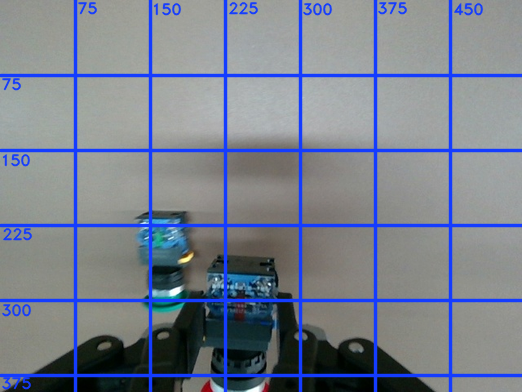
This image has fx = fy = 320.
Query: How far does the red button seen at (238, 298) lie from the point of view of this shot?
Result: 0.149m
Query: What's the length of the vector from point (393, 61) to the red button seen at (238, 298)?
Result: 0.206m
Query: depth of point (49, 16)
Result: 0.237m
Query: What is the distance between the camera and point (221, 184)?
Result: 0.260m
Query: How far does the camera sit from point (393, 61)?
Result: 0.237m
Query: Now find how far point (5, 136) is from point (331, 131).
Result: 0.266m
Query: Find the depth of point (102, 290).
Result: 0.284m
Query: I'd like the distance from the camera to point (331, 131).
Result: 0.249m
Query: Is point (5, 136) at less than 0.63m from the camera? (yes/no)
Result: yes
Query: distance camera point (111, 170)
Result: 0.261m
